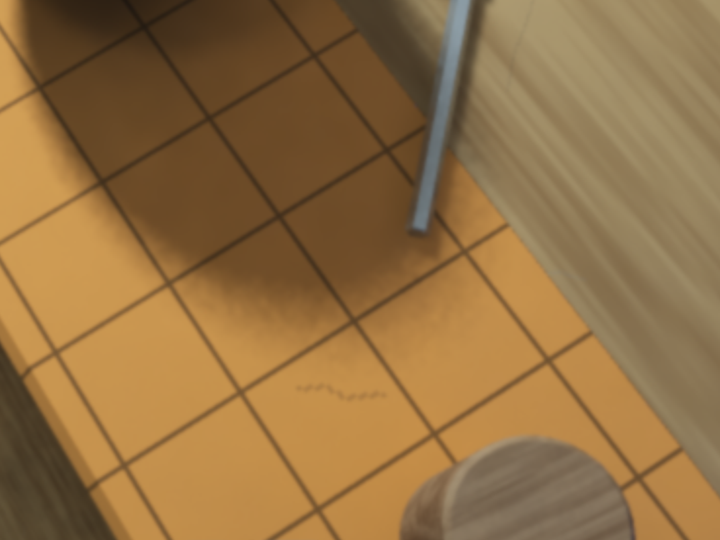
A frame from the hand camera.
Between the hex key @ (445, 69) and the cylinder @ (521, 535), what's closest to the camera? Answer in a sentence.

Weighing the hex key @ (445, 69) against the cylinder @ (521, 535) for camera distance, the nearer is the cylinder.

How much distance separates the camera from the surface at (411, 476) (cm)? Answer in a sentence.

The depth of the surface at (411, 476) is 13.5 centimeters.

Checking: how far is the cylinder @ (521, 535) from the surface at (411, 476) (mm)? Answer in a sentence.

The vector from the cylinder @ (521, 535) to the surface at (411, 476) has a length of 31 millimeters.

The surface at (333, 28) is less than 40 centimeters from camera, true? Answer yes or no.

yes

